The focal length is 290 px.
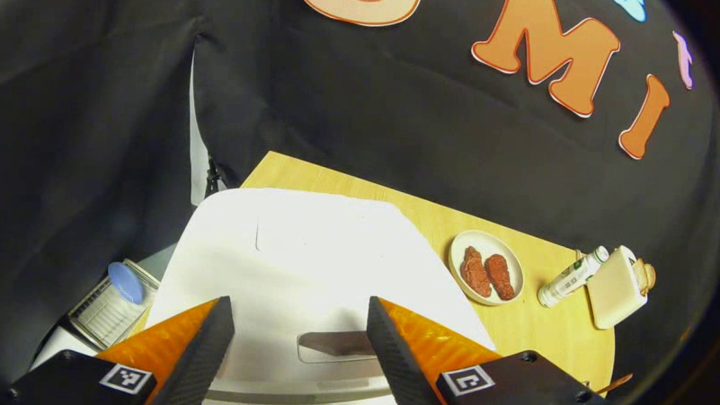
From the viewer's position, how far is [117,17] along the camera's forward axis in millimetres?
301

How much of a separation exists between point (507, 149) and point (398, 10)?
46.2 centimetres

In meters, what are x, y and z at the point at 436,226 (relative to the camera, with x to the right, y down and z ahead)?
(0.182, 0.065, 0.664)

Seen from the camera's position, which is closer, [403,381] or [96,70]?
[403,381]

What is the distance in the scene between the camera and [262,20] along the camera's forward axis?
0.567m

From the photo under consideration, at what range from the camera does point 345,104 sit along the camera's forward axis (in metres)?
0.691

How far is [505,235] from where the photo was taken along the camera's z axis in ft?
2.374

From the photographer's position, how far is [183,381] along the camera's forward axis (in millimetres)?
66

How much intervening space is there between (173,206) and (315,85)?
697 millimetres

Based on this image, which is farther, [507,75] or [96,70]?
[507,75]

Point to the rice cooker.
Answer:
(299, 287)

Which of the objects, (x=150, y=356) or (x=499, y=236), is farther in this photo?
(x=499, y=236)

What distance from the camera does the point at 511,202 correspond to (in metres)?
0.782

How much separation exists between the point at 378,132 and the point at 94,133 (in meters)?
0.692

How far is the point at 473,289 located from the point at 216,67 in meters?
0.895

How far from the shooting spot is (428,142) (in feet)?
2.351

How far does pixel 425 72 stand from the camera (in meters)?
0.590

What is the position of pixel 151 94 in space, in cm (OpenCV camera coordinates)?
(-50.6, -31.0, 53.0)
